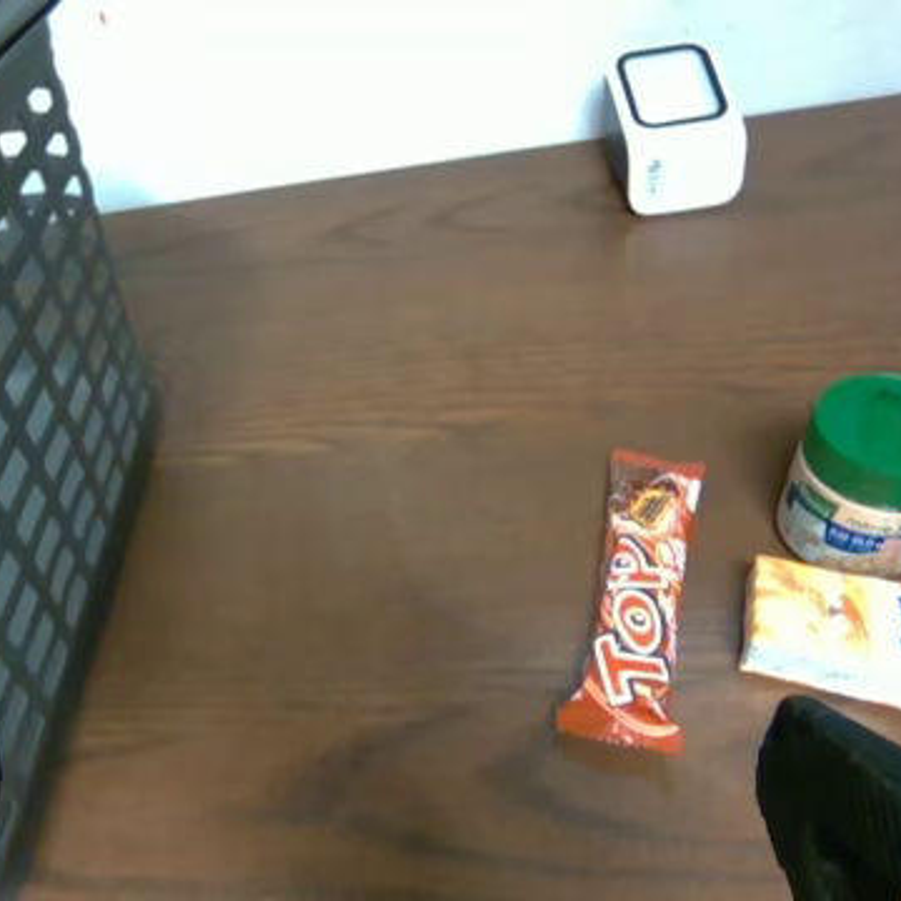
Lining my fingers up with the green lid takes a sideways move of 23.2 cm right.
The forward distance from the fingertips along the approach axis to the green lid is 25.6 cm.
